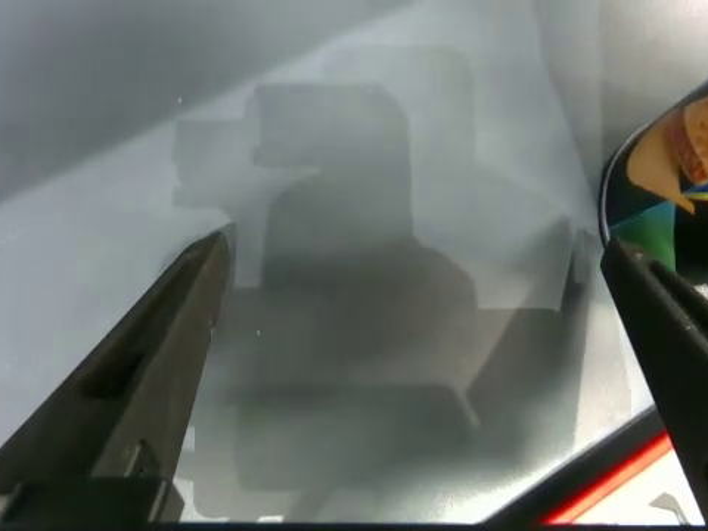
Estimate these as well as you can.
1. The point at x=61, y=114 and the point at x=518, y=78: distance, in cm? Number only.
14
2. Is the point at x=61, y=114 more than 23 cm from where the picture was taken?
no
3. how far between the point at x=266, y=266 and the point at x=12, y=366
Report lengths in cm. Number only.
7
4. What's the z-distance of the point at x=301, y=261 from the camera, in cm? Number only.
14
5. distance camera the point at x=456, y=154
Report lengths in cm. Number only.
15
